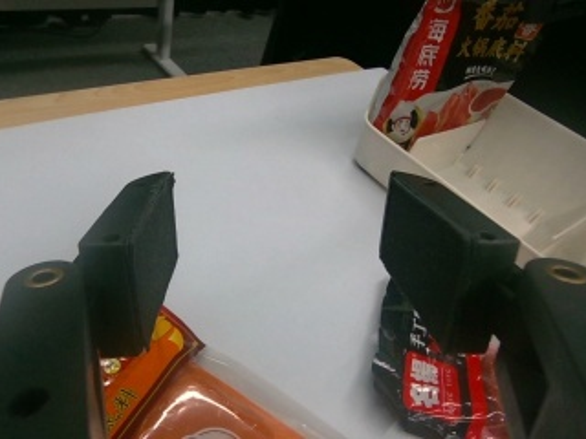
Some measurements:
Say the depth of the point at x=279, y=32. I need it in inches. 56.7 inches
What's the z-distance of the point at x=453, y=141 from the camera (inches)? 16.7 inches
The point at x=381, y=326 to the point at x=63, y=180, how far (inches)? 10.2 inches
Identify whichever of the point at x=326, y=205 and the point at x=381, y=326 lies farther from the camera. the point at x=326, y=205
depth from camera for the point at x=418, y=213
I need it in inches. 3.7 inches
